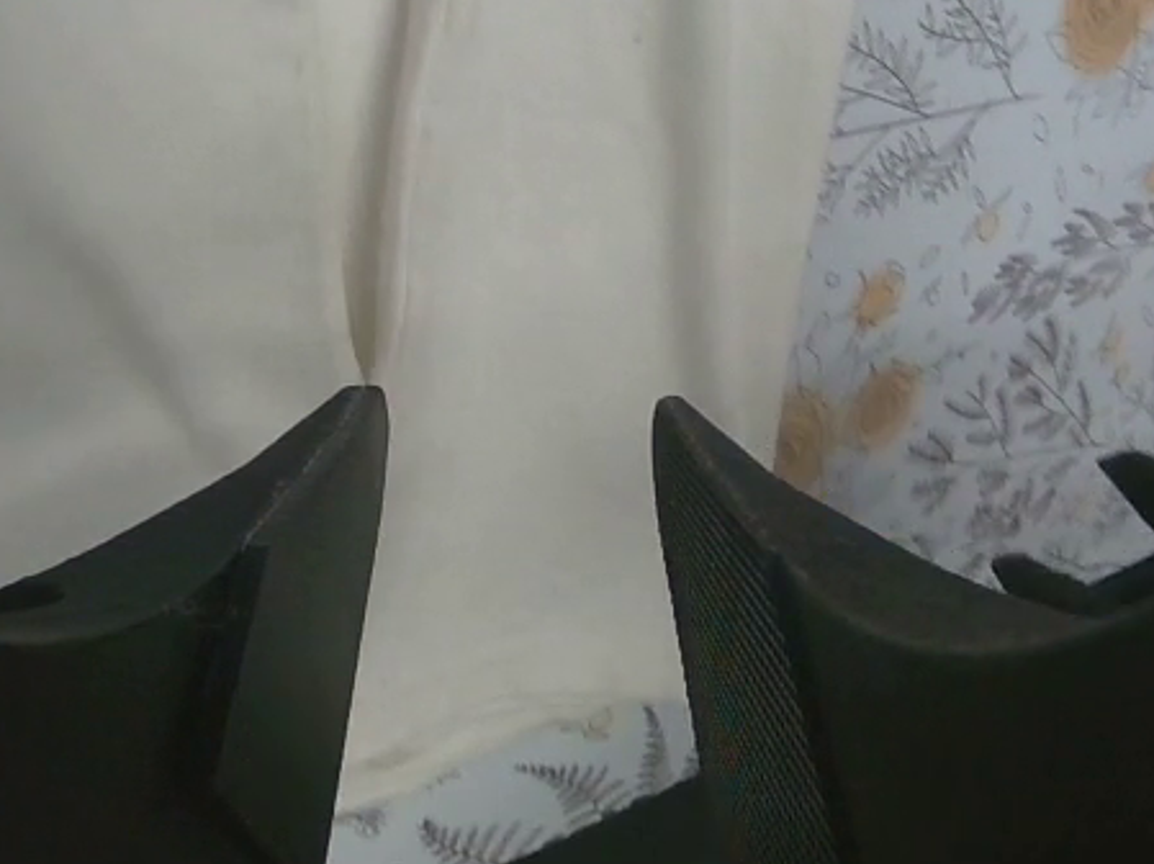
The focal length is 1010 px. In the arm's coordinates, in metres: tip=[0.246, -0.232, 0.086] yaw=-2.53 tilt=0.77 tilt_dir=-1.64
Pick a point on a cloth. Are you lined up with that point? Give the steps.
Cloth: at (217, 42)
Where the gripper would land if it went straight down: (340, 297)
Gap right in the picture ≈ -0.021 m
Gap up in the picture ≈ 0.052 m
Picture right, in the arm's axes = (cos(yaw), sin(yaw)) = (cos(-2.53), sin(-2.53)) = (-0.819, -0.574)
Picture up, in the arm's axes = (-sin(yaw), cos(yaw)) = (0.574, -0.819)
Move = gap right * picture right + gap up * picture up = -0.021 * (-0.819, -0.574) + 0.052 * (0.574, -0.819) = (0.047, -0.031) m
Target = tip + move = (0.246, -0.232) + (0.047, -0.031) = (0.293, -0.263) m
Length of the move = sqrt(0.047^2 + (-0.031)^2) = 0.056 m
Lined up (within 0.02 m)? 0.056 >= 0.02, so no
